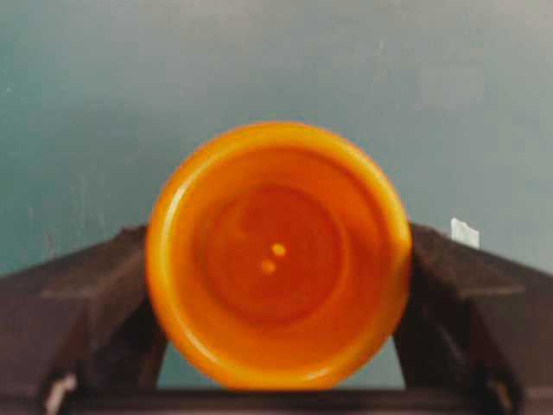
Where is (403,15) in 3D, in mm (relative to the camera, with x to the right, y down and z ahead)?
(62, -85, 248)

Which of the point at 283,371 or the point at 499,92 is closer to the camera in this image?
the point at 283,371

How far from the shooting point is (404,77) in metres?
0.245

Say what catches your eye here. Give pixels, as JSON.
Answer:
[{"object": "small orange-yellow plastic cup", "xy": [276, 255]}]

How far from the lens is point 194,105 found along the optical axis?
246 mm

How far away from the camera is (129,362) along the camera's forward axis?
4.61 inches

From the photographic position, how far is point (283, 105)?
0.245 metres

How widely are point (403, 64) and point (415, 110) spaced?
2.2cm

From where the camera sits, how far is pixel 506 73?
0.243m

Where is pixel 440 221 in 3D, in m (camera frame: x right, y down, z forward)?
(0.075, 0.008, 0.238)

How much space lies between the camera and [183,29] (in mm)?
249

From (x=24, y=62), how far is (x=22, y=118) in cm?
2.6

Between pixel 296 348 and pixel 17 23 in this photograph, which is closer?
pixel 296 348

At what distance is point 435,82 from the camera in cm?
24.4

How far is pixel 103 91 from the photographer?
0.811 ft

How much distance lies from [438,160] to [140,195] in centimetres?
13.1

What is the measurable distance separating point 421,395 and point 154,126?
0.192m
